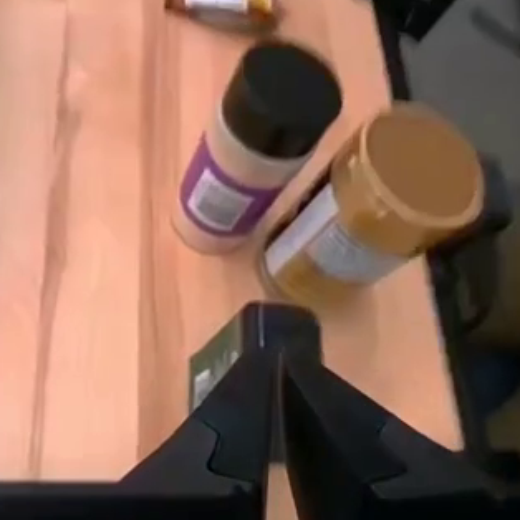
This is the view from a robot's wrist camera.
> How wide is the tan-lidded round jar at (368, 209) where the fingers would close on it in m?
0.056
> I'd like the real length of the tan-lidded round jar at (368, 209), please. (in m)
0.108
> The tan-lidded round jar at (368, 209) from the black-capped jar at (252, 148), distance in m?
0.052
